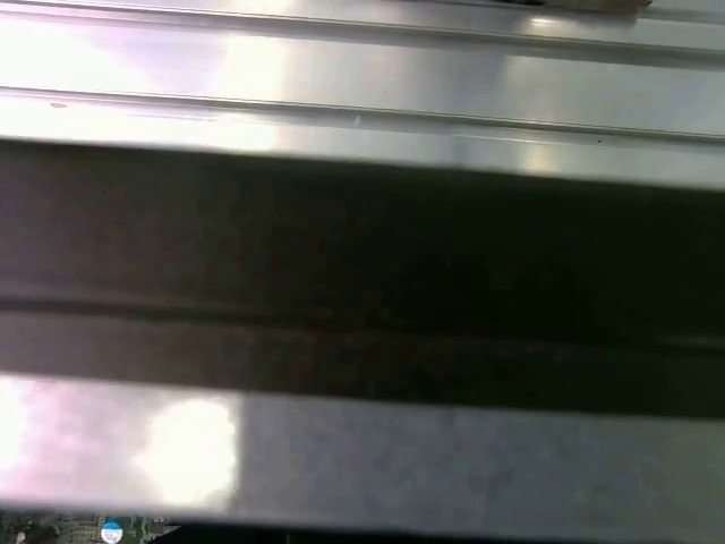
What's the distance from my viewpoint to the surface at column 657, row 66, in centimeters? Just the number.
20.7

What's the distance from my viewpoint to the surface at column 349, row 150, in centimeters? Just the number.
20.7

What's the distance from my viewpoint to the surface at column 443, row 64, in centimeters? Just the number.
20.6

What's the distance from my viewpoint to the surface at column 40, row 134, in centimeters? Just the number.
20.2

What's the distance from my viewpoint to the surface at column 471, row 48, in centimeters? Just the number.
20.7

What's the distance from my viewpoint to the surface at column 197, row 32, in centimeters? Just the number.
20.5

